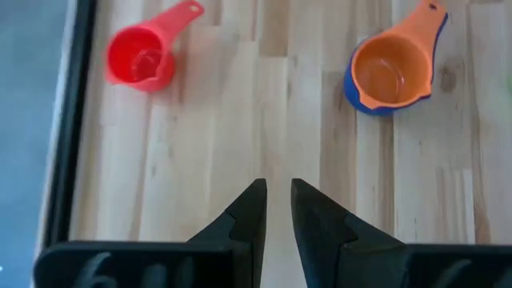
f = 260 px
Find the offset of the dark blue-purple cup at (357, 94) from the fingertip point, expressed in the gripper frame. No need to be exact. Write numbers in words.
Answer: Right by ten centimetres, then up by one centimetre, then forward by eighteen centimetres
